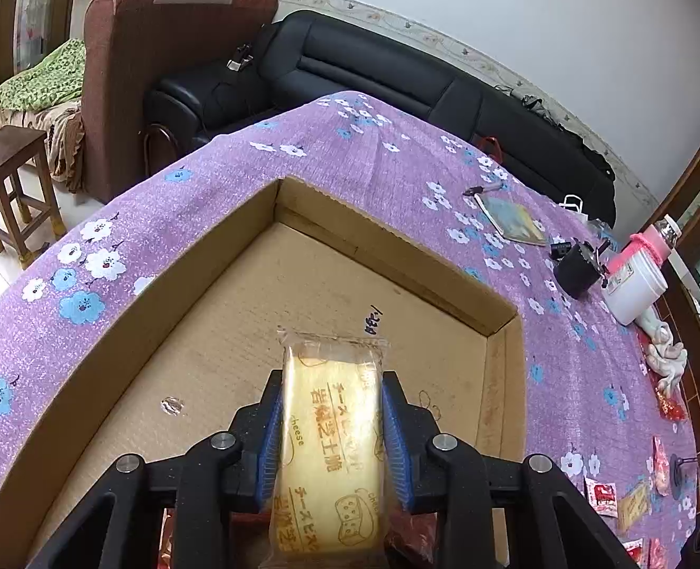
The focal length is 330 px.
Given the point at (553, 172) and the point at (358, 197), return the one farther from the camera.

point at (553, 172)

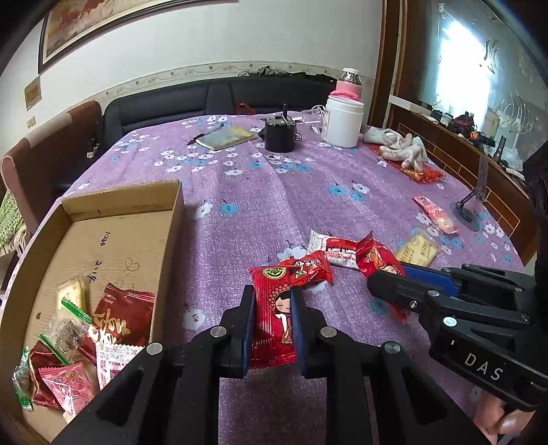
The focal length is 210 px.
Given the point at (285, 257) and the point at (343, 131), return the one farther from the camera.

point at (343, 131)

